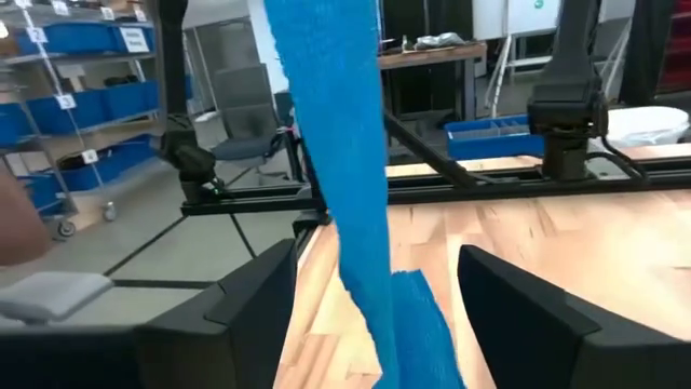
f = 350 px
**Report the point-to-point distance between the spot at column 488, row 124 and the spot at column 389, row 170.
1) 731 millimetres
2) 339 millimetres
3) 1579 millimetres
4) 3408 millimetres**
3

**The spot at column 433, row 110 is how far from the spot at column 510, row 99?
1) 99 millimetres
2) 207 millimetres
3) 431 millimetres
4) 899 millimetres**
4

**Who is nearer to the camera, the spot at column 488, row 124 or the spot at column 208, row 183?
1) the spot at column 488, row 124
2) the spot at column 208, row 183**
2

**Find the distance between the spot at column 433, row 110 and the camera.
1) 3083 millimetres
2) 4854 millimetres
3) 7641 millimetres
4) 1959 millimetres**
1

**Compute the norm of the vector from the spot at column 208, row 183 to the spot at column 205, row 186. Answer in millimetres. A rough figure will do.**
8 millimetres.

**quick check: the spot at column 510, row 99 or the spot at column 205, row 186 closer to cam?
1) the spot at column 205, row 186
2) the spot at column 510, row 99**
1

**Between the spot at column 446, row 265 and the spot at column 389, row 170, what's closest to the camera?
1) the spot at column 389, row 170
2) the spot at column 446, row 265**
2

